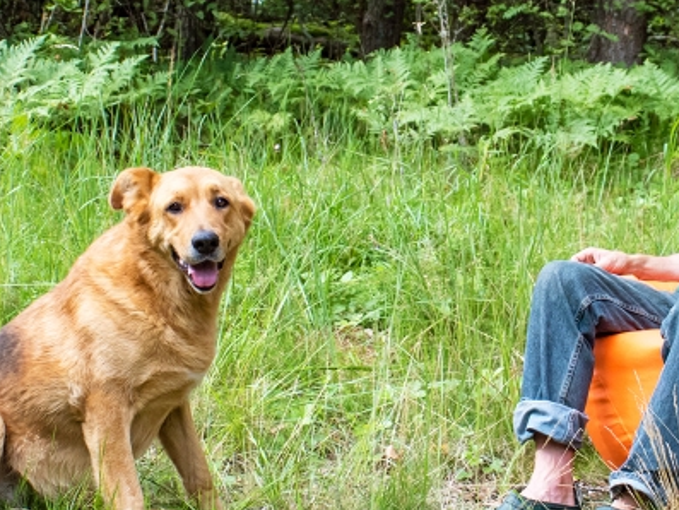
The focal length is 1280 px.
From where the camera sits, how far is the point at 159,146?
22.2 ft

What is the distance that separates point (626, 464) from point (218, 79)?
5.89m

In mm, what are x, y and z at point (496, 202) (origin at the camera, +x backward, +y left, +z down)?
(-5952, -720, -242)

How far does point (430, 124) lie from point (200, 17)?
6.00 metres

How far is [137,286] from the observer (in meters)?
3.74

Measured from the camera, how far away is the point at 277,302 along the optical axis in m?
5.29

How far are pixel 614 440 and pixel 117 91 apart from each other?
4.27 metres

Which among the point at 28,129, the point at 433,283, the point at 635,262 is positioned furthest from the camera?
the point at 28,129

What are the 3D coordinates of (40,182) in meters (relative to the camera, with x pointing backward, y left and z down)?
(-6.16, 1.46, -0.35)

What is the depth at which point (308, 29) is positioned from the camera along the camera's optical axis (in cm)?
1429

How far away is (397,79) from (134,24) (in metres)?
5.45

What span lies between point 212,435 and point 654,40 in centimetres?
1136

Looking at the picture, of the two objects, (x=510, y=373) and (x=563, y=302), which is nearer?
(x=563, y=302)

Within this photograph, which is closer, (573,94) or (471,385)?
(471,385)

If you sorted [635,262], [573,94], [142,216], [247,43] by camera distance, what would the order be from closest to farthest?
[142,216]
[635,262]
[573,94]
[247,43]

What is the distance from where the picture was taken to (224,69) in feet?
31.4

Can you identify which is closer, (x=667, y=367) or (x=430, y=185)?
(x=667, y=367)

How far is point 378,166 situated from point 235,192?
2.66m

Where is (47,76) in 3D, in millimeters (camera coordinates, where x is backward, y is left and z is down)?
(-7312, 1693, -1034)

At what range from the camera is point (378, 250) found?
5697 millimetres

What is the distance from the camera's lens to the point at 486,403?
479 cm

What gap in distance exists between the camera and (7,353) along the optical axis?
384 cm

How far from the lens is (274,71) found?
917cm
